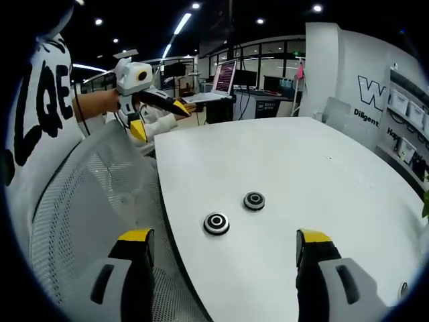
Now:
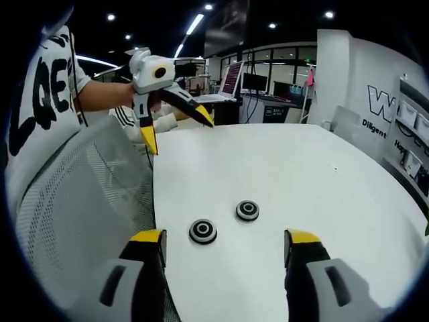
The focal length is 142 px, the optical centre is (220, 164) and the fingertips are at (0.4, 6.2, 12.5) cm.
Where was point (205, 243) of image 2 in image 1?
[219, 234]
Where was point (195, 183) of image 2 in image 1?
[201, 179]
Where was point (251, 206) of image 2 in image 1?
[258, 197]
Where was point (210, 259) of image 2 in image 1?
[225, 250]
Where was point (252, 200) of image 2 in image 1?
[257, 191]
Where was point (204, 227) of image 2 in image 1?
[218, 219]
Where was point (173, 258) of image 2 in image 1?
[191, 250]
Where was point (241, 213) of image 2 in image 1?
[249, 203]
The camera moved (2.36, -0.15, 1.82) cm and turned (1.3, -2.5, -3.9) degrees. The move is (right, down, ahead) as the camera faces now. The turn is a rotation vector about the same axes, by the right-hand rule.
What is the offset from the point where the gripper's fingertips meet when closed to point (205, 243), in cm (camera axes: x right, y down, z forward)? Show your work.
Match in image 1: (219, 234)
Lens distortion: too large to triangulate
Depth by eye ≈ 19.7 cm
Right of the camera ≈ -2.4 cm
Down from the camera ≈ 12.3 cm
From the fingertips = (right, down, depth) - fingertips = (-2.4, 12.3, 19.7) - (0.4, 6.2, 12.5) = (-2.8, 6.1, 7.2) cm
Would closing now pinch that exact spot? no
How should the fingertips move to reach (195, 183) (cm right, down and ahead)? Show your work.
Match in image 1: (201, 179)
Lens distortion: small
Corrected for the turn = (201, 179) rotated by (-1.3, 2.5, 3.9) degrees = (206, 181)
Parallax in x = 206 - 195 = 11 px
Pixels from centre = 206 - 220 = -14 px
Depth = (focal length · move right - pixels from centre · move ahead) / parallax = (142 · 2.36 - (-14) · 1.82) / 11 = (335.12 - (-25.48)) / 11 = 360.6 / 11 = 32.8 cm
Right of the camera = (x - centre x) · depth / focal length = (195 - 220) · 32.8 / 142 = -5.8 cm
Down from the camera = (y - centre y) · depth / focal length = (183 - 164) · 32.8 / 142 = 4.4 cm
From the fingertips = (right, down, depth) - fingertips = (-5.8, 4.4, 32.8) - (0.4, 6.2, 12.5) = (-6.2, -1.8, 20.3) cm
Would closing now pinch that exact spot? no
